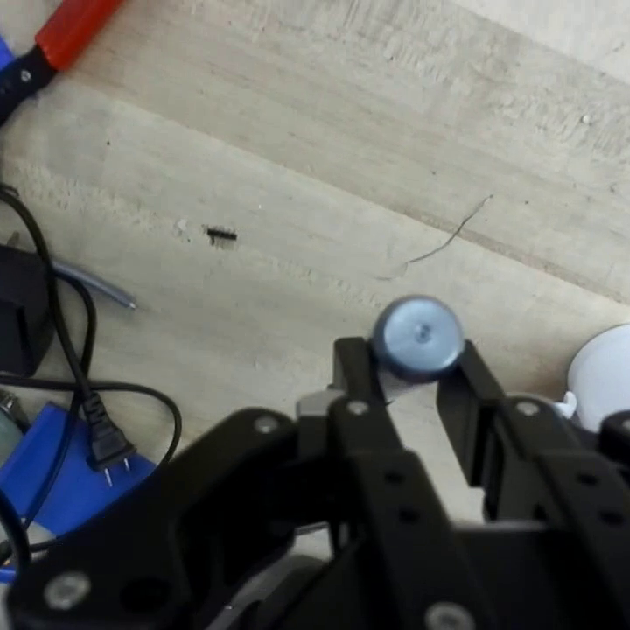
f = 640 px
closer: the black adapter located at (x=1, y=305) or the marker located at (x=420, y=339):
The marker
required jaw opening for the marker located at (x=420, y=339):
2 centimeters
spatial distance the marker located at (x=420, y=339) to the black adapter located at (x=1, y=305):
22 centimeters
